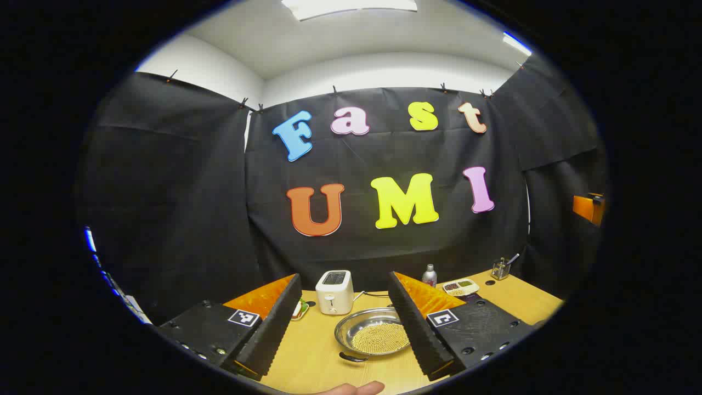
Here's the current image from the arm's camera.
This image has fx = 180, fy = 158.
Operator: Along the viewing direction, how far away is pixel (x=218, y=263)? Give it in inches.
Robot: Around 23.2 inches.
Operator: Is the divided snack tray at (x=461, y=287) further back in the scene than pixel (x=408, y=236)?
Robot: no
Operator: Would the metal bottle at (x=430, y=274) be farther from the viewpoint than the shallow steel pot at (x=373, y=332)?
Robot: yes
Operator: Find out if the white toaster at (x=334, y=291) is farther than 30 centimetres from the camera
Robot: yes
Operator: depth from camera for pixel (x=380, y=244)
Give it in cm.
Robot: About 84.7 centimetres from the camera.
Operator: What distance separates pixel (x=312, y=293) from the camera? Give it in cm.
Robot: 73.8 centimetres, roughly.
